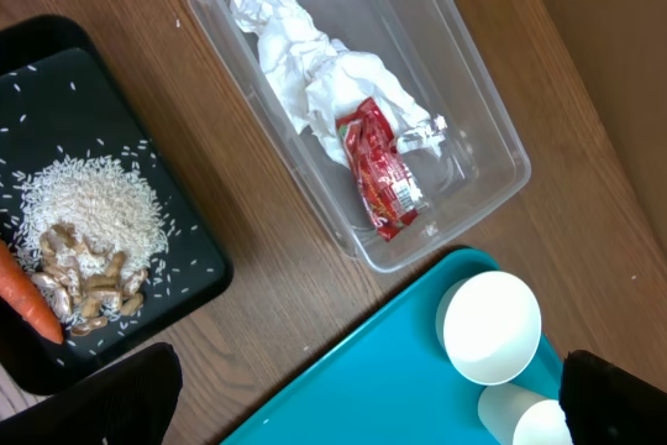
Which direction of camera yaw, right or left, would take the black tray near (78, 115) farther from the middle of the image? right
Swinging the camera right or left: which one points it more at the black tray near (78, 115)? left
